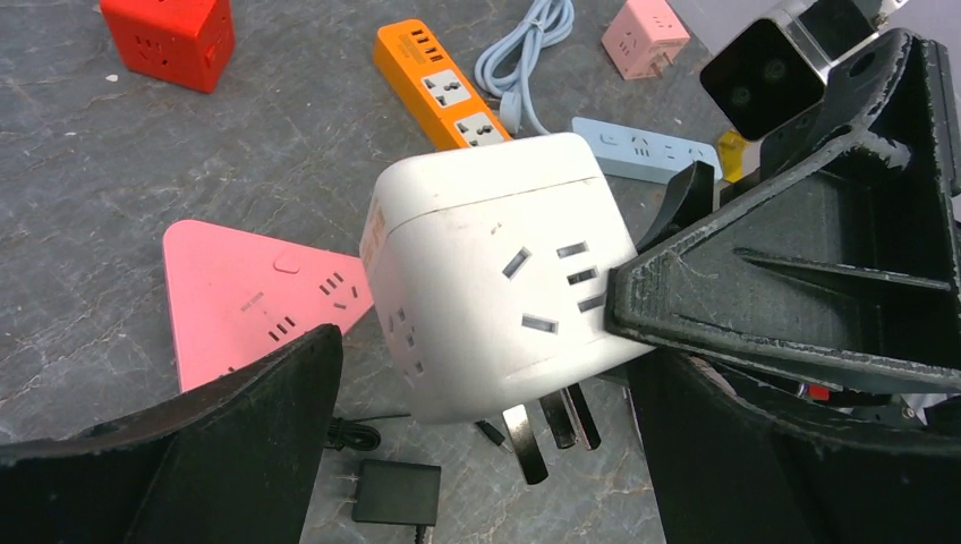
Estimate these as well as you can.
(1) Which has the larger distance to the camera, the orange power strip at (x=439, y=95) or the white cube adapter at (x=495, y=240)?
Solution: the orange power strip
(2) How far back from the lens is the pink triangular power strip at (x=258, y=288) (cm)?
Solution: about 29.5 centimetres
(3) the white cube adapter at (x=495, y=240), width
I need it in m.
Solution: about 0.061 metres
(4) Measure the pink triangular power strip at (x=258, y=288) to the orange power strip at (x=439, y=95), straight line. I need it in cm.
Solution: about 22.1 centimetres
